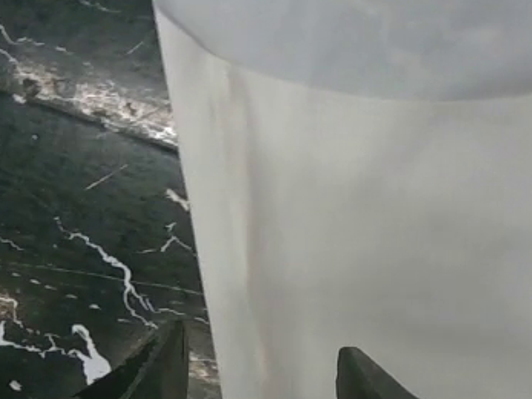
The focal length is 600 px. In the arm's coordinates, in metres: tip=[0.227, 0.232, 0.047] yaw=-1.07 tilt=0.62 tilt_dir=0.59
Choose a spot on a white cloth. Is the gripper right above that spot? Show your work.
White cloth: at (462, 122)
Where the gripper would land: (267, 315)
Error right in the image ≈ 0.054 m
Error up in the image ≈ 0.057 m
Image right, in the arm's axes = (cos(yaw), sin(yaw)) = (cos(-1.07), sin(-1.07)) = (0.480, -0.877)
Image up, in the arm's axes = (-sin(yaw), cos(yaw)) = (0.877, 0.480)
Move = error right × image right + error up × image up = 0.054 × (0.480, -0.877) + 0.057 × (0.877, 0.480) = (0.076, -0.020) m
Target = tip + move = (0.227, 0.232) + (0.076, -0.020) = (0.303, 0.212) m
Length of the move = √(0.076² + (-0.020)²) = 0.079 m
Lined up (within 0.02 m)? 0.079 ≥ 0.02, so no
